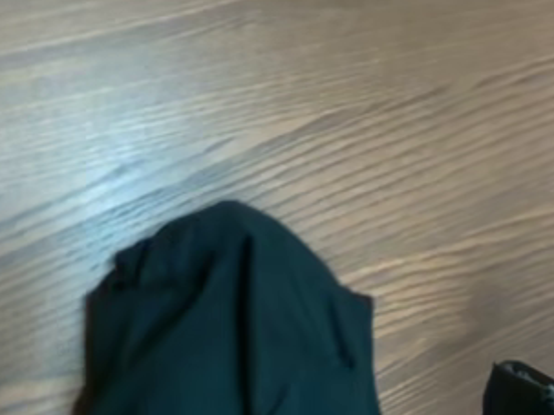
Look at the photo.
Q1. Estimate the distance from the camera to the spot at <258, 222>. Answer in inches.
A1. about 14.6 inches

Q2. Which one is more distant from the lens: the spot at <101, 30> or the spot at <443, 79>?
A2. the spot at <443, 79>

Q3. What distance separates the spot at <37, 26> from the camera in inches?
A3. about 15.4 inches

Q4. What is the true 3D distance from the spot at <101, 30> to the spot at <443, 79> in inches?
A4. about 11.1 inches

